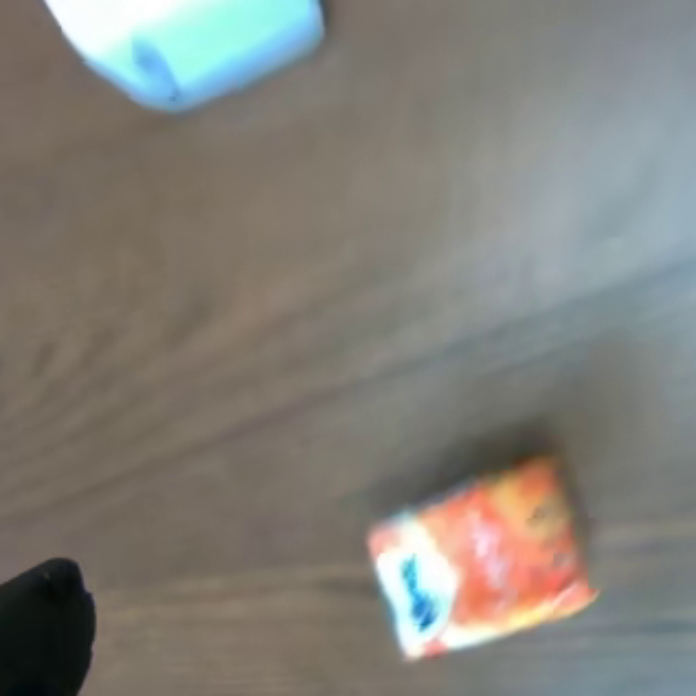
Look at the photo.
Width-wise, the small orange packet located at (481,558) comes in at 75 millimetres.
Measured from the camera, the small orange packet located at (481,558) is 262 millimetres away.
